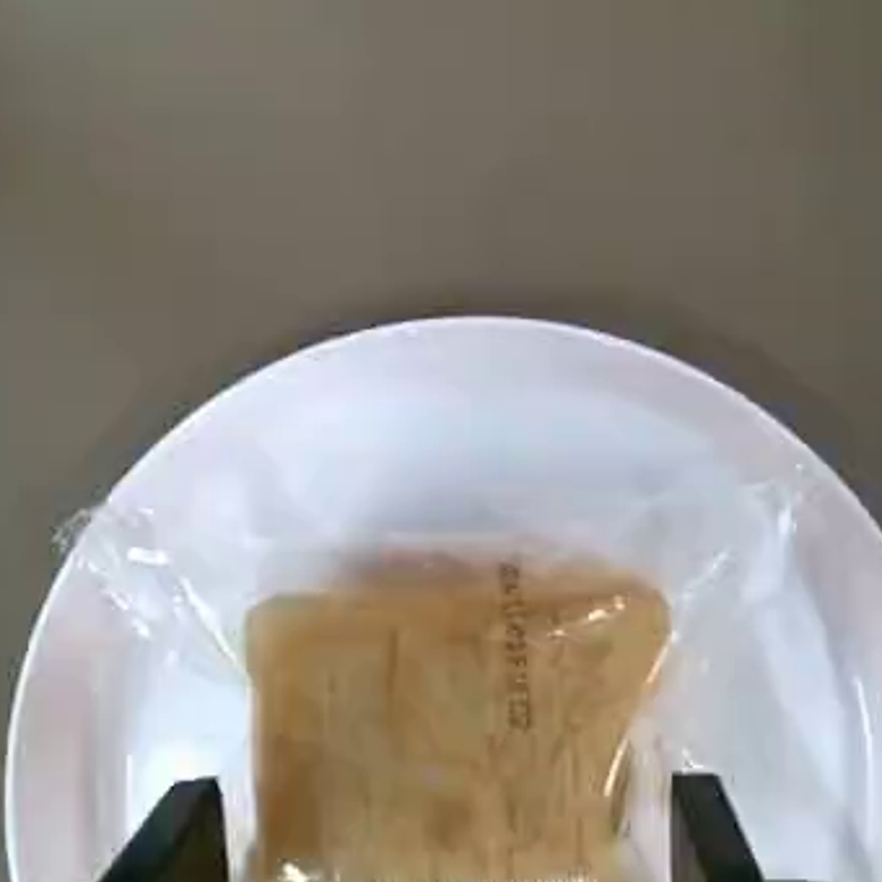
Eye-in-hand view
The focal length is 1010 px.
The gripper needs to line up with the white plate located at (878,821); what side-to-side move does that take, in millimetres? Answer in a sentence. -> The left/right displacement of the white plate located at (878,821) relative to the tool tip is 78 millimetres to the right.
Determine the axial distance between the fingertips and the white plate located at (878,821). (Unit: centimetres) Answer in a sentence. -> Along the gripper's pointing direction, the white plate located at (878,821) lies ahead of the fingertips by 3.1 centimetres.
